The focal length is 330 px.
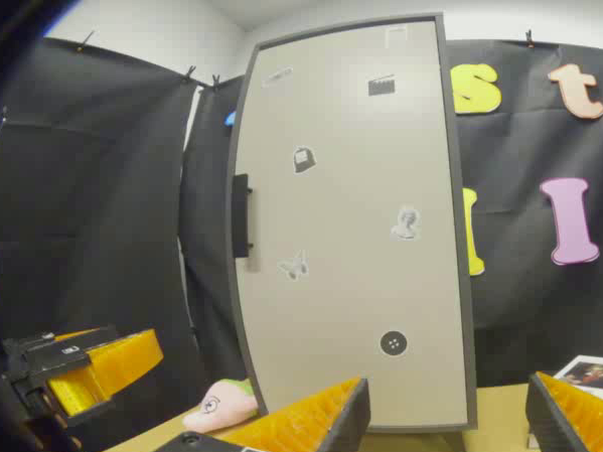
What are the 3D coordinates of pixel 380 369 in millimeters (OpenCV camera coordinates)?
(106, 253, 442)

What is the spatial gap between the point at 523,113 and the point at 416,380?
1.01 metres

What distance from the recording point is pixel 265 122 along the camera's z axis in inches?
22.55

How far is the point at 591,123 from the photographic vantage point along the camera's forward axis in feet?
2.30

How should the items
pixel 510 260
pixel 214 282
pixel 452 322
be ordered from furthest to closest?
pixel 214 282, pixel 510 260, pixel 452 322

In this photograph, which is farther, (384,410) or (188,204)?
(188,204)

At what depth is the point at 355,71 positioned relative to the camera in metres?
0.51

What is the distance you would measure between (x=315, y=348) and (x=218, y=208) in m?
0.92

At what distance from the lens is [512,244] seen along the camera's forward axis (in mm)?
802

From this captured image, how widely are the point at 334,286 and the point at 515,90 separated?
1.01 metres

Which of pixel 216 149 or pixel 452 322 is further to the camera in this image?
pixel 216 149

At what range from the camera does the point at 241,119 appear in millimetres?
602

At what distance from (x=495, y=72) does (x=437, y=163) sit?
0.87 meters

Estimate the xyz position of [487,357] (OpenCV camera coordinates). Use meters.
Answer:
(0.552, 0.477, 0.795)

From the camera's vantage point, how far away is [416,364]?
0.42 metres

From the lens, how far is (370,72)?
49.9cm

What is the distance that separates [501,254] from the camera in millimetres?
815

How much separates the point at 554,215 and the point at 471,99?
0.56 m

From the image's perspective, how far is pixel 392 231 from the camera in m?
0.45

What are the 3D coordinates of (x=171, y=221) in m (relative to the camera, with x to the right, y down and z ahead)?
(-0.578, -0.033, 1.317)

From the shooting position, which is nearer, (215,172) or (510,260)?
(510,260)

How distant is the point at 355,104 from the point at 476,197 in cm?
60.7

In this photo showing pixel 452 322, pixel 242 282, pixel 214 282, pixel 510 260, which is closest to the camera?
pixel 452 322
